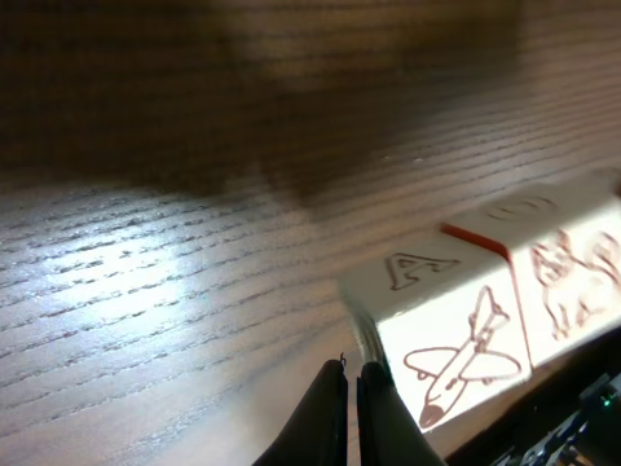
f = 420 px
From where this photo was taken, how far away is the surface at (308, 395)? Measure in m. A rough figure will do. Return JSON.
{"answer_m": 0.08}
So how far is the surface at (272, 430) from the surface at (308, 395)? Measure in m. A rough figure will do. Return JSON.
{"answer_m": 0.11}
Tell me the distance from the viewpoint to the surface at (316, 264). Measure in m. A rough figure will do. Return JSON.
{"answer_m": 0.14}
